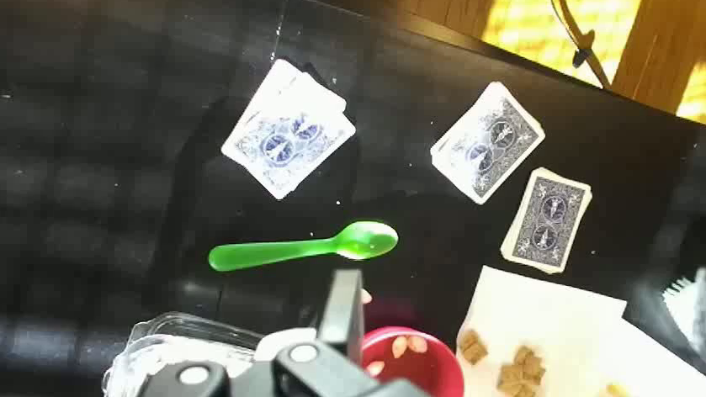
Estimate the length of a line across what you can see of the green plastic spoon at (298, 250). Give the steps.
Physical size ≈ 16.0 cm
Endpoints: (210, 266), (396, 234)
Size in pixels = sqrt((396 - 210)^2 + (266 - 234)^2) = 189 px
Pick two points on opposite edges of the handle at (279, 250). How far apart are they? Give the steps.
Physical size ≈ 10.5 cm
Endpoints: (208, 260), (334, 244)
Size in pixels = sqrt((334 - 208)^2 + (260 - 244)^2) = 127 px
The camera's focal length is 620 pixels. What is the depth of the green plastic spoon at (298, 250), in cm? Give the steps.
Depth = focal length * physical size / size in pixels = 620 * 16.0 / 189 = 52.5 cm
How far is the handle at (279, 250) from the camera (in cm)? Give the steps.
Depth = focal length * physical size / size in pixels = 620 * 10.5 / 127 = 51.3 cm
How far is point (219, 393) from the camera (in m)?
0.103
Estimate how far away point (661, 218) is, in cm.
61.5
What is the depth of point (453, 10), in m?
1.294
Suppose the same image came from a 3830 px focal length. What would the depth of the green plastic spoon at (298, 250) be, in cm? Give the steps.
Depth = focal length * physical size / size in pixels = 3830 * 16.0 / 189 = 324.2 cm
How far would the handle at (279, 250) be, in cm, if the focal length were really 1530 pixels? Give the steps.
Depth = focal length * physical size / size in pixels = 1530 * 10.5 / 127 = 126.5 cm
